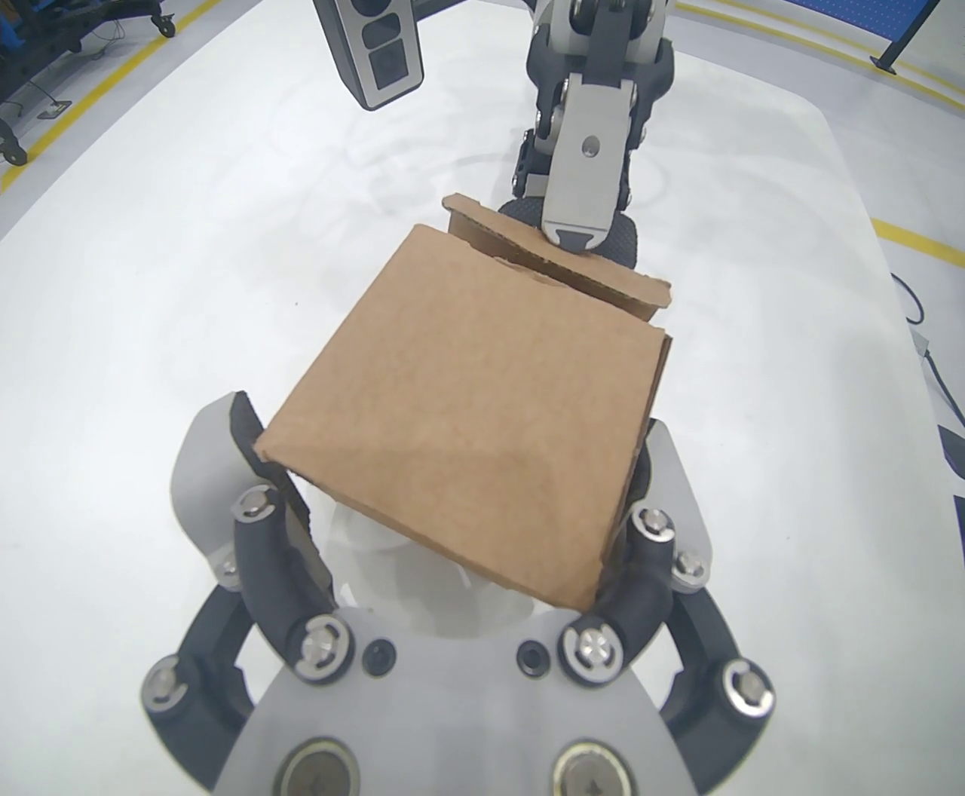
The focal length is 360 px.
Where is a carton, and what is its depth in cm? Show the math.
Position in the image: (476, 405)
Edge pixels: (338, 328), (635, 456)
Span in the image = sqrt((635 - 338)**2 + (456 - 328)**2) = 323 px
Actual span ~ 8.5 cm
Depth = focal length * actual span / span in the image = 360 * 8.5 / 323 = 9.5 cm
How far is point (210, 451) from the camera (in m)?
0.083
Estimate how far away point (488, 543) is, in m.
0.080
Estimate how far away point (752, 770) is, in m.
0.124
